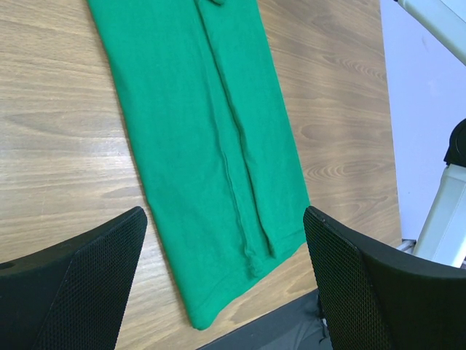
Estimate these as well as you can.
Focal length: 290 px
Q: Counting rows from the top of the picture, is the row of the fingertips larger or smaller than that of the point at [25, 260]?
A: smaller
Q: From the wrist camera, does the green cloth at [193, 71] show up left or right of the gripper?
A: left
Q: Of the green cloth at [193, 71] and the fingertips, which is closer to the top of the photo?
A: the green cloth at [193, 71]
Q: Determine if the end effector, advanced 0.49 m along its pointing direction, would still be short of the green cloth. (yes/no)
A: no
